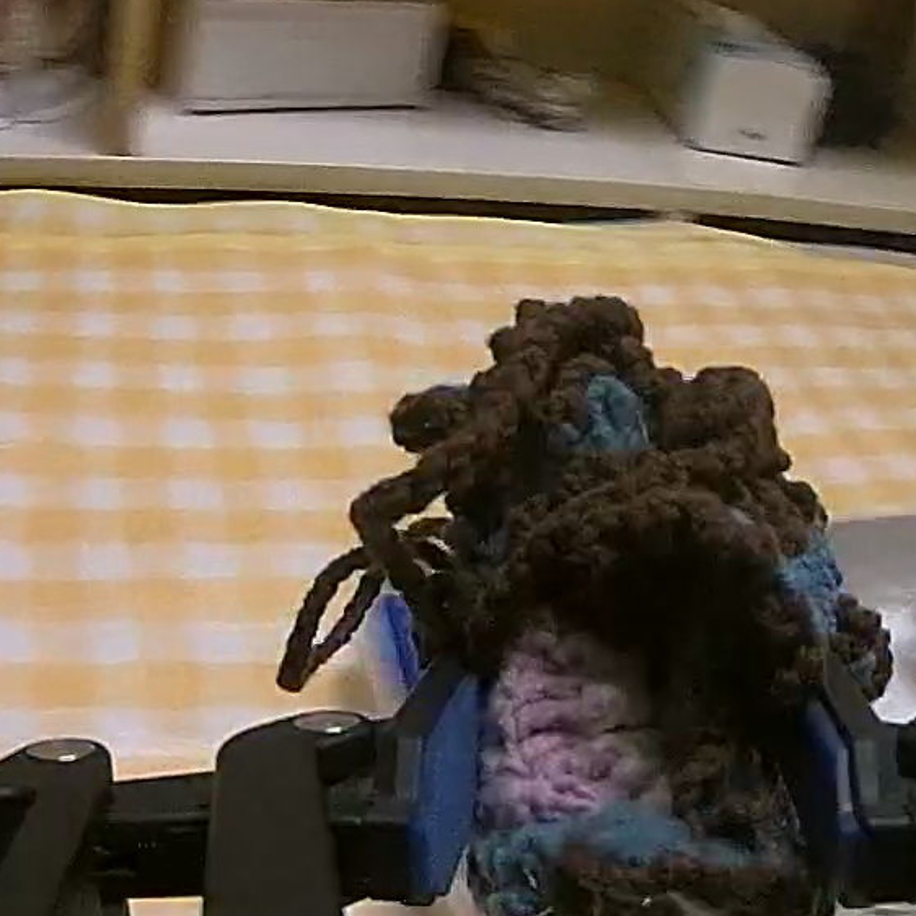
If a spotlight crossed the photo starting at the right edge, would it light the white box near (735, 92) before or after lighting the centre? Before.
Which side should I shove the white box near (735, 92) from, left or right, so it slides out of the frame across the closer side edge? Left.
